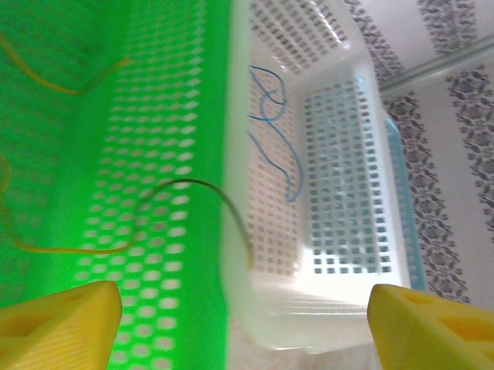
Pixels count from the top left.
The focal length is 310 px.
Is the right half of the image free of the part of the green basket seen at <86, 154>?
Answer: yes
Suppose the image were accidentally flipped top-to-bottom. On which side of centre would the white basket seen at <328, 244> then be, right or left?
Answer: right
